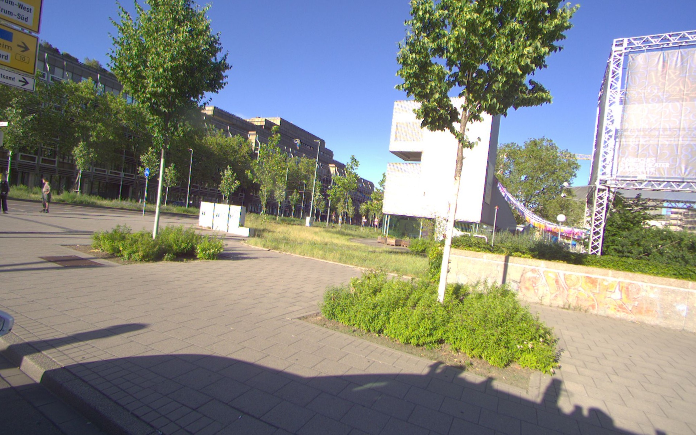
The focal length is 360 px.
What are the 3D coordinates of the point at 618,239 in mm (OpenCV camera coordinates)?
(10419, 457, 13876)

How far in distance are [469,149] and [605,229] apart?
12.7 metres

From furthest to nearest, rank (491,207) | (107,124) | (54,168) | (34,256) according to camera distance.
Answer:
1. (54,168)
2. (107,124)
3. (491,207)
4. (34,256)

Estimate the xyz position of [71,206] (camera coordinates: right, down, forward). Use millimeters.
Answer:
(-20367, -1481, 26165)

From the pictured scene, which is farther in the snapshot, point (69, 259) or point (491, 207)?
point (491, 207)

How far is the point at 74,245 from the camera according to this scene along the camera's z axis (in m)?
8.74

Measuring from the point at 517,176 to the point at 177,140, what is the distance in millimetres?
69667

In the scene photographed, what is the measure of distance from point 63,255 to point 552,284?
10.5 metres

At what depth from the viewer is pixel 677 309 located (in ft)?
22.3

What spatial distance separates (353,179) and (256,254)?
27363 mm

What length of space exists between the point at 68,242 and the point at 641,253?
58.6 feet

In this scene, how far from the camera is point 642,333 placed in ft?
20.4

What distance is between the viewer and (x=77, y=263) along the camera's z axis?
6.76 metres

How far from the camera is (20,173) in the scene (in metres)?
55.8

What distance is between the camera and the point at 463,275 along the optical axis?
8.78 meters

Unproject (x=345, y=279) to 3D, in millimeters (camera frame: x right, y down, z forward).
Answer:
(-90, 1140, 8086)

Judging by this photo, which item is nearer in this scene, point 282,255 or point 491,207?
point 282,255

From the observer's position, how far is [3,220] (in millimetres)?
12212

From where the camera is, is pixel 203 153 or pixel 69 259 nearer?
pixel 69 259

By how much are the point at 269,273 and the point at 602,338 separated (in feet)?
20.0

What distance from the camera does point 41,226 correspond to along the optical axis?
473 inches

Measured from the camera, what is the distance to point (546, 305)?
7.87 meters

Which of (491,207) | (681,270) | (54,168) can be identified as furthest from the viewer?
(54,168)
